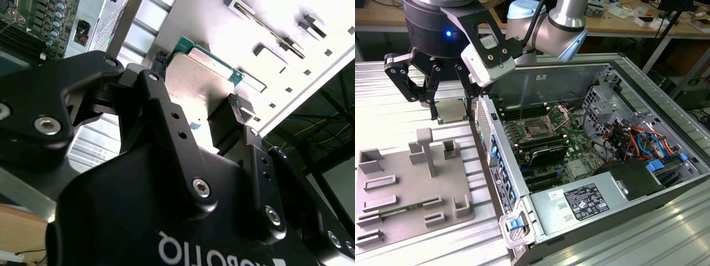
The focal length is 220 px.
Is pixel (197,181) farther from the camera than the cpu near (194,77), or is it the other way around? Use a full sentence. As for pixel (197,181) and the cpu near (194,77), the farther away is the cpu near (194,77).
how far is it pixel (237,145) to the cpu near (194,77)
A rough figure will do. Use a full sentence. Measured point to point, pixel (237,145) and the cpu near (194,77) are 2 inches apart.
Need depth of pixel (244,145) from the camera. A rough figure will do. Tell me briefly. The camera sees pixel (244,145) at a depth of 5 inches.
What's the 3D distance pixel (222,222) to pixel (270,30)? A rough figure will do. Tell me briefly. Straight-line distance, pixel (222,222) to pixel (270,30): 13 inches.
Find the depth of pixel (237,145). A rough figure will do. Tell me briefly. The picture puts pixel (237,145) at a depth of 5 inches.
